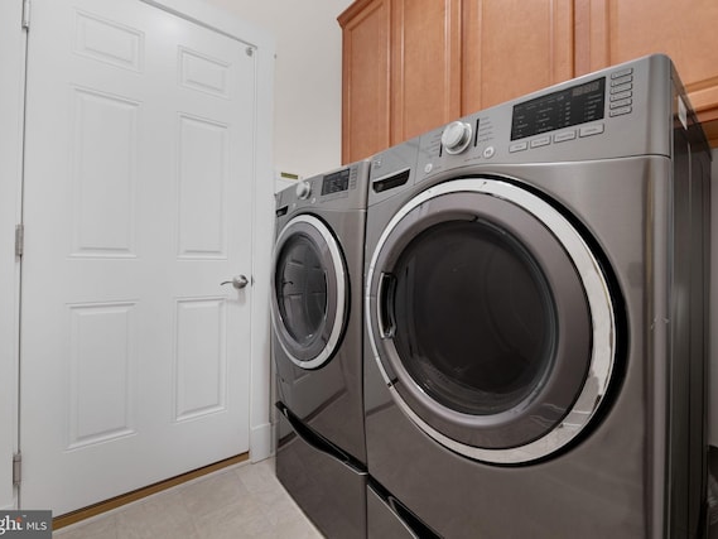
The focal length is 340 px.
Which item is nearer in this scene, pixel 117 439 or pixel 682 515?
pixel 682 515

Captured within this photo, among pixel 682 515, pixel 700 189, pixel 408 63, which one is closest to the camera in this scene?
pixel 682 515

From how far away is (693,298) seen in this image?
801 mm

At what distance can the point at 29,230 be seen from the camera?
4.10ft

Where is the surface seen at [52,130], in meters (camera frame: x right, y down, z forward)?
(-1.11, -0.50, 1.28)

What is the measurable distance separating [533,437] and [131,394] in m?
1.51

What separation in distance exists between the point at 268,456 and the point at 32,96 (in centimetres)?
178

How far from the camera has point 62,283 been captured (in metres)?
1.30

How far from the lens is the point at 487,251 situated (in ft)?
2.40

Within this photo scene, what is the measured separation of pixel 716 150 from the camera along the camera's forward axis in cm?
106

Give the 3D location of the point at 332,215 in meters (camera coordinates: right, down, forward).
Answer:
(-0.09, -0.18, 1.15)

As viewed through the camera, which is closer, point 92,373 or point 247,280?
point 92,373

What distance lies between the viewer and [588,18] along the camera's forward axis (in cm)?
101

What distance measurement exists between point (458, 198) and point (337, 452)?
950mm

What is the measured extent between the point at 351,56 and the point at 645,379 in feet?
6.57

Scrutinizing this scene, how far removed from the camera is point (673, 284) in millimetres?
568

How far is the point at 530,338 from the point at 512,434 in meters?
0.19

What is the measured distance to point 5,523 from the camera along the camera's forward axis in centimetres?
119

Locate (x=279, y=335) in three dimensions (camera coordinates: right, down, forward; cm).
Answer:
(-33, 27, 143)

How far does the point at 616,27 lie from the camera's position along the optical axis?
96cm

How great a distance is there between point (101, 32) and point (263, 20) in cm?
73

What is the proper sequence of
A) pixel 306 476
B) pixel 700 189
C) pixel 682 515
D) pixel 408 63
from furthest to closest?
pixel 408 63
pixel 306 476
pixel 700 189
pixel 682 515

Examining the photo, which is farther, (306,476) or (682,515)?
(306,476)
